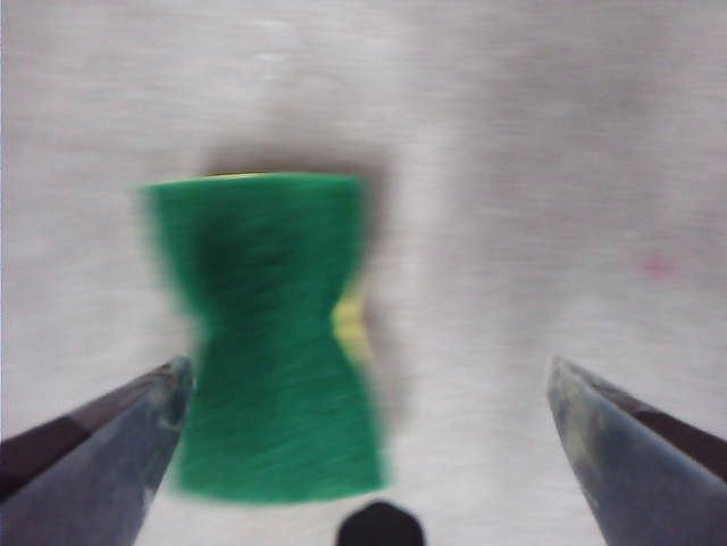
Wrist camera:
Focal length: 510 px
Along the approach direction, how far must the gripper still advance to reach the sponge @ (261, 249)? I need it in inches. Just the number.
1.2

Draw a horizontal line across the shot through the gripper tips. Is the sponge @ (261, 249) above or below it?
above

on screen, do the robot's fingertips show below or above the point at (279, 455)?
above

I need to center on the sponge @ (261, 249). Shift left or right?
left

